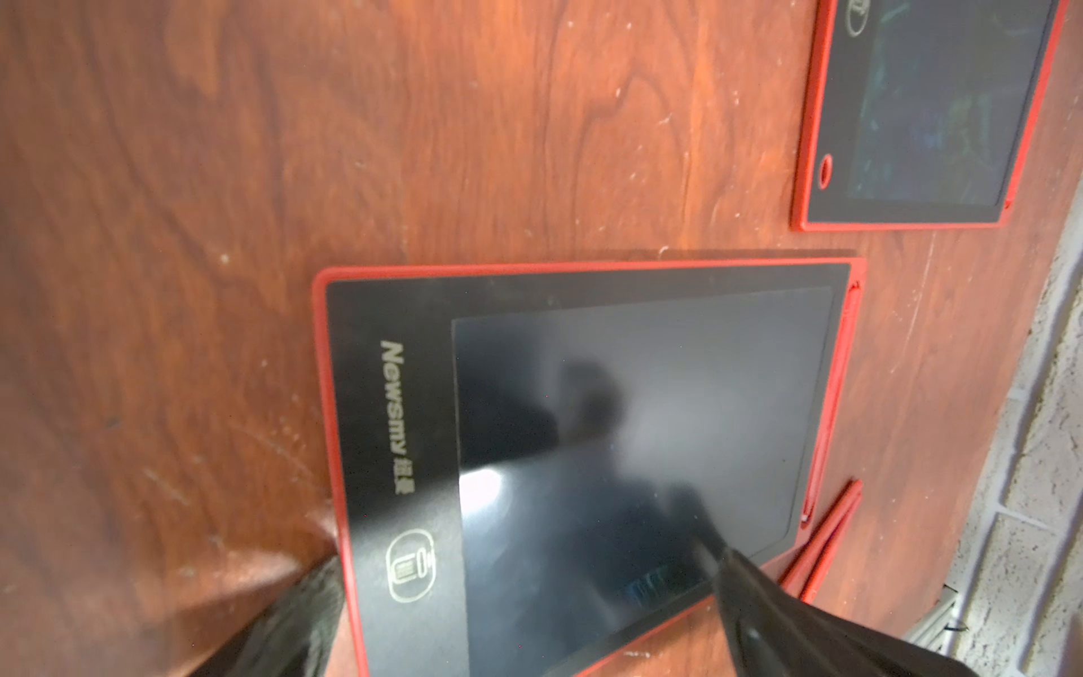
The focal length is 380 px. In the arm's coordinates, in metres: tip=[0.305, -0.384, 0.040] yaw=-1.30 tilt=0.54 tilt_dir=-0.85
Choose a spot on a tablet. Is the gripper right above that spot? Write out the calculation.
Tablet: pixel (577, 419)
Spot straight below the gripper: (507, 521)
Gap right in the image ≈ 0.022 m
Gap up in the image ≈ 0.025 m
Image right, in the arm's axes = (cos(yaw), sin(yaw)) = (cos(-1.30), sin(-1.30)) = (0.267, -0.964)
Image up, in the arm's axes = (-sin(yaw), cos(yaw)) = (0.964, 0.267)
Move = gap right · image right + gap up · image up = 0.022 · (0.267, -0.964) + 0.025 · (0.964, 0.267) = (0.030, -0.015) m
Target = tip + move = (0.305, -0.384) + (0.030, -0.015) = (0.335, -0.399) m
Distance to move = √(0.030² + (-0.015)²) = 0.034 m
Lined up (within 0.02 m)? 0.034 ≥ 0.02, so no
